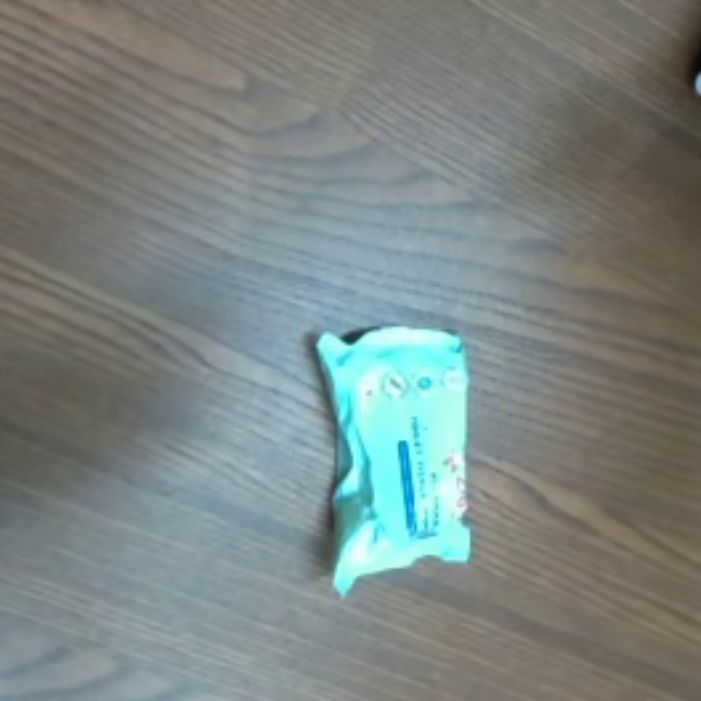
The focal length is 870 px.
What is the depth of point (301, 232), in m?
0.43
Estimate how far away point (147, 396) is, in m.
0.41
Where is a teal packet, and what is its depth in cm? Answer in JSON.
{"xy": [396, 375], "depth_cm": 42.2}
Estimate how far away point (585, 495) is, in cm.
47.8
